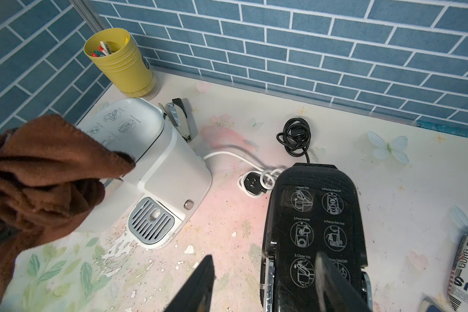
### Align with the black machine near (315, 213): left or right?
I'm going with right.

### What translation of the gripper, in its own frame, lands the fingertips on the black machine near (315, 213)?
The gripper should go 5.7 cm right, 4.6 cm down and 8.4 cm forward.

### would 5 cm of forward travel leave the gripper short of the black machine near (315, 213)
Yep.

